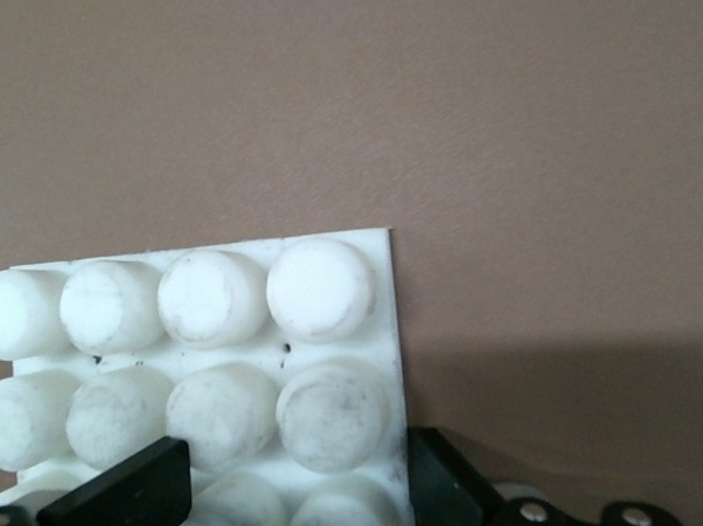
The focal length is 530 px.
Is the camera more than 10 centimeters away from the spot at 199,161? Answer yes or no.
Yes

